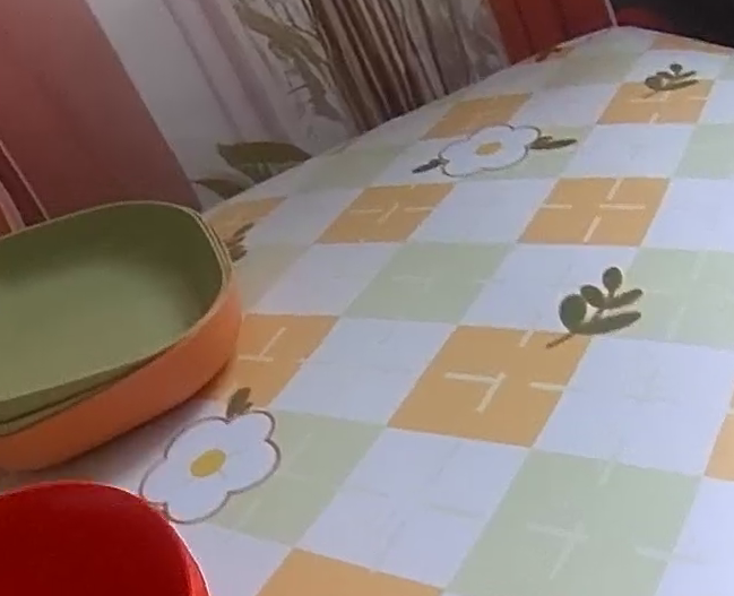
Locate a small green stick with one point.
I can't answer that: there isn't a small green stick in the photo.

Find the table and give the pixel.
<655, 403>

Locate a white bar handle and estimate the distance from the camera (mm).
I can't find the white bar handle in this picture.

Estimate how far the surface at <653, 296> lies from the surface at <425, 502> in the physical scene. (in mm) Reply in plain English.
It comes to 118 mm.

What's the depth to the surface at <613, 365>? (in mm) Reply in plain English.
278 mm, roughly.

